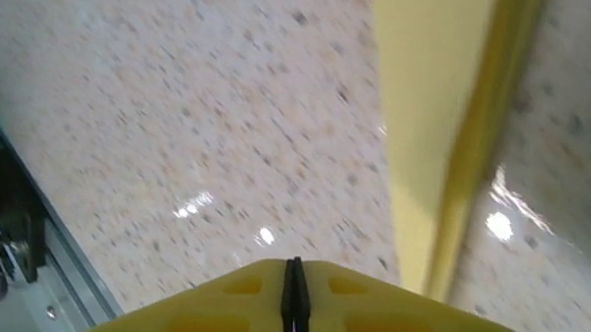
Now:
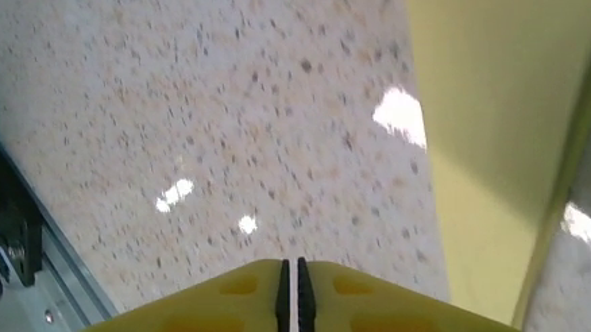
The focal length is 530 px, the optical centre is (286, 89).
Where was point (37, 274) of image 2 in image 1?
[40, 269]
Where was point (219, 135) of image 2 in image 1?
[213, 103]
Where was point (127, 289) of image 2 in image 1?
[126, 277]
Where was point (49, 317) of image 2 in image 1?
[51, 314]
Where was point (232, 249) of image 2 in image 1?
[227, 222]
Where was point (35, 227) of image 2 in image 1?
[38, 220]
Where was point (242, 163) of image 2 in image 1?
[235, 130]
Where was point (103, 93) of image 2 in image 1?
[101, 73]
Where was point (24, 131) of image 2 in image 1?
[28, 122]
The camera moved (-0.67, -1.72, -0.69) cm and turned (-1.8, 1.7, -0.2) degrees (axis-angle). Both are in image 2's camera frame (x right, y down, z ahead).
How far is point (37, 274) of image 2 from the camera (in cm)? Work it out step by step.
Same point in image 1: (40, 269)
Lens distortion: small
With the camera's turn undone = (40, 269) rotated by (1.8, -1.7, 0.2) degrees = (23, 252)
Disparity in y = 252 - 274 = -22 px
Pixels from centre = 252 - 89 = 163 px
Depth = (focal length · move down - pixels from centre · move ahead) / disparity = (530 · (-1.72) - 163 · (-0.69)) / (-22) = (-911.6 - (-112.47)) / (-22) = -799.13 / (-22) = 36.3 cm
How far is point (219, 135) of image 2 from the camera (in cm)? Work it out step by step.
Same point in image 1: (213, 103)
Lens distortion: small
With the camera's turn undone = (213, 103) rotated by (1.8, -1.7, 0.2) degrees = (197, 86)
Disparity in y = 86 - 135 = -49 px
Pixels from centre = 86 - 89 = -3 px
Depth = (focal length · move down - pixels from centre · move ahead) / disparity = (530 · (-1.72) - (-3) · (-0.69)) / (-49) = (-911.6 - 2.07) / (-49) = -913.67 / (-49) = 18.6 cm
